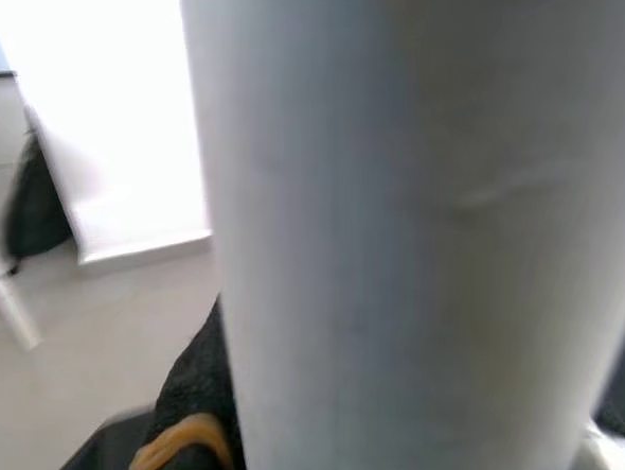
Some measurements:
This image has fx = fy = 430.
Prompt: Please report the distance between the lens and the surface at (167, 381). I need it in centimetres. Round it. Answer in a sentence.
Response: It's about 7 cm away.

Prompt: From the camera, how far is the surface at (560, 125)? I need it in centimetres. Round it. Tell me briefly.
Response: Depth: 5 cm.

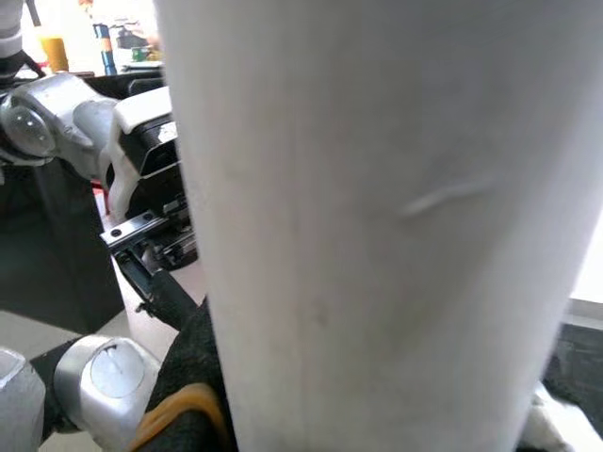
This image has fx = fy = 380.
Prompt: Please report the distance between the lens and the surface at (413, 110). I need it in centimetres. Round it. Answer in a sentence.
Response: It's about 4 cm away.

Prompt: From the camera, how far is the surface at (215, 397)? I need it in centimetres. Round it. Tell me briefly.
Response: Depth: 6 cm.

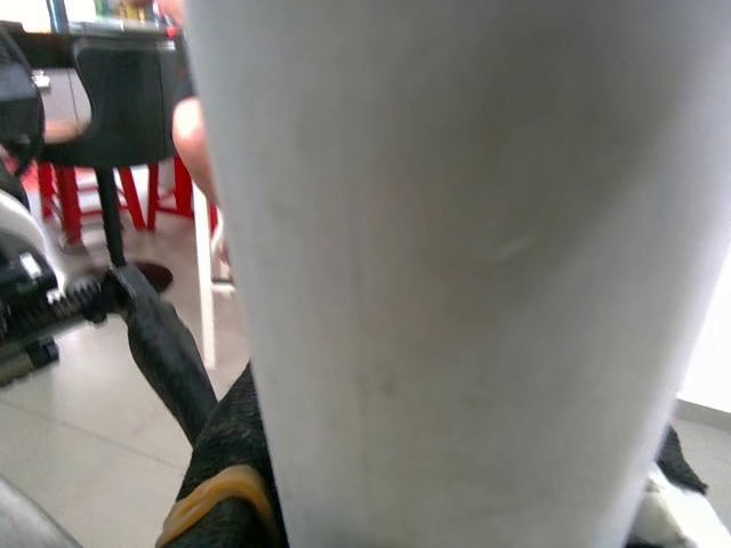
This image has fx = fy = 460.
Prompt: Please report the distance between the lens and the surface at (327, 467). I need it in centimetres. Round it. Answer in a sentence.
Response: It's about 6 cm away.

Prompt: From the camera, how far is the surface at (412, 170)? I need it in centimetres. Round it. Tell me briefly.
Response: Depth: 4 cm.

